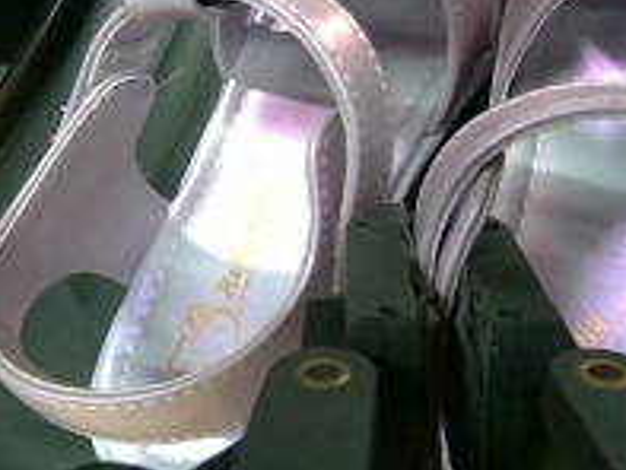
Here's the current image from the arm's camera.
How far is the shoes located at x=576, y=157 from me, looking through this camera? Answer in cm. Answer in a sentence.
From the viewpoint of this photo, the shoes located at x=576, y=157 is 11.0 cm away.
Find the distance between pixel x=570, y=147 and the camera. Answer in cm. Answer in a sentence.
The distance from the camera to pixel x=570, y=147 is 11.0 cm.
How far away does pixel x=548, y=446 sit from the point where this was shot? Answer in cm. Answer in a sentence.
Along the camera's viewing axis, pixel x=548, y=446 is 7.2 cm out.
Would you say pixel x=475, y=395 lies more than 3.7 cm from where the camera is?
Yes.
